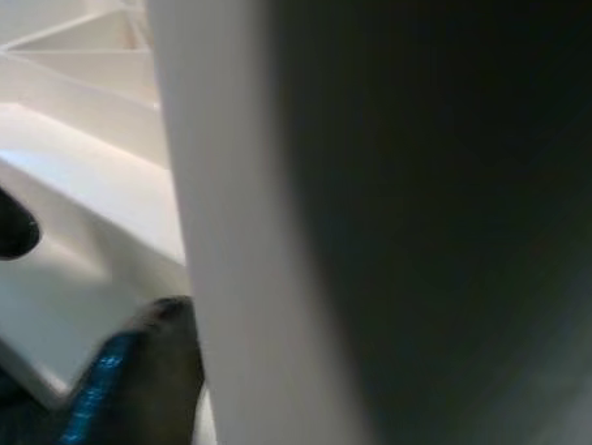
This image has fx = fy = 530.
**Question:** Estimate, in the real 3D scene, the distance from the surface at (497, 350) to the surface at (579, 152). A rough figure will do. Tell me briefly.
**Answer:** 31 millimeters or so.

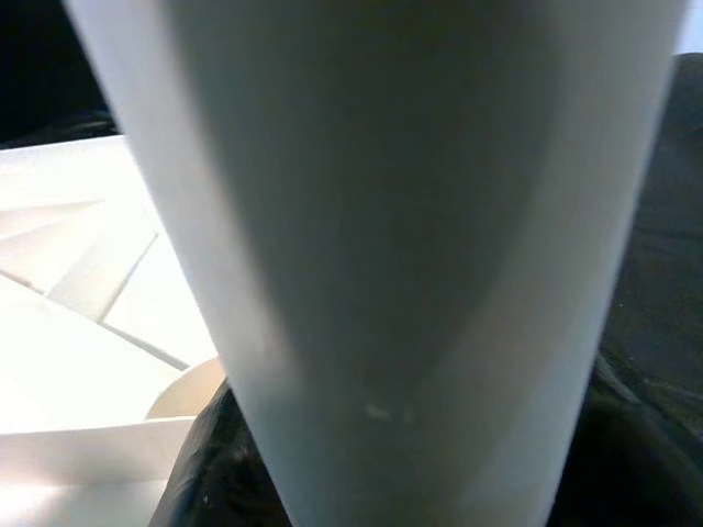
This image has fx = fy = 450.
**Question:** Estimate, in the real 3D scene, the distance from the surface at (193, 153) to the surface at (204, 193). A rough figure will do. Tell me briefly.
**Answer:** 6 millimeters or so.

